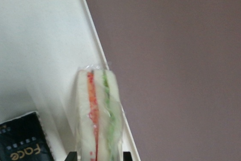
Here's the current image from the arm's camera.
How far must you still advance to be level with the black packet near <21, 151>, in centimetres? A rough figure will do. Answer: The black packet near <21, 151> is 3 cm ahead.
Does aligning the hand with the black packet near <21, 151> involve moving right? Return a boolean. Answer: false
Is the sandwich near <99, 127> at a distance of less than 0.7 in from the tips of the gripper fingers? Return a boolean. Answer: false
